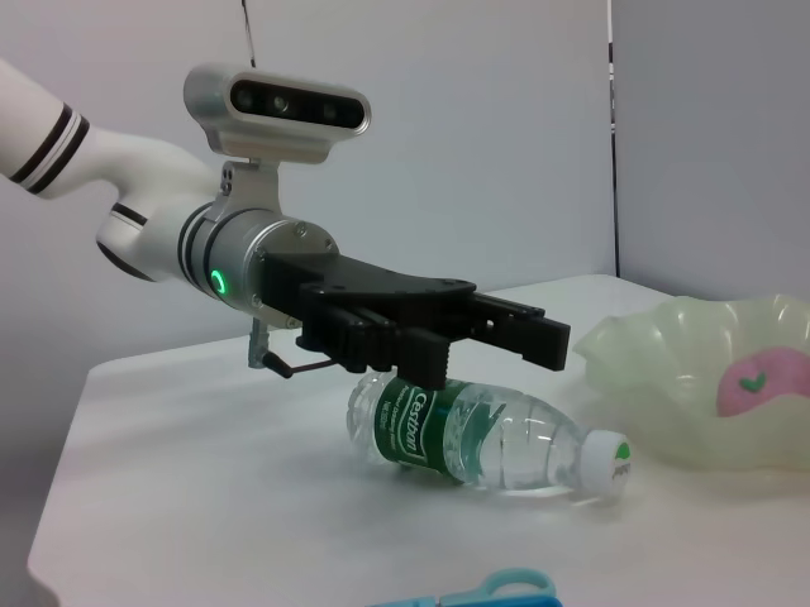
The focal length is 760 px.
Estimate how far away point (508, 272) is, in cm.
92.6
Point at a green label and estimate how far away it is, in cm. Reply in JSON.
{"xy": [411, 414], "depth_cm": 46.3}
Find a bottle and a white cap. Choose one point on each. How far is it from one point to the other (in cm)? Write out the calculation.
Bottle: pixel (494, 436), depth ~ 43.4 cm
White cap: pixel (605, 449), depth ~ 40.9 cm
Gap in the image plane ~ 5.6 cm
Depth gap = 43.4 - 40.9 = 2.5 cm
Distance = sqrt(gap in the image plane**2 + depth gap**2) = sqrt(5.6**2 + 2.5**2) = 6.1 cm
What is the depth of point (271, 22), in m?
0.79
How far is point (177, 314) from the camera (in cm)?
83.6
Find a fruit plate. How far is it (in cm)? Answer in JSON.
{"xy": [701, 380], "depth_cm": 56.5}
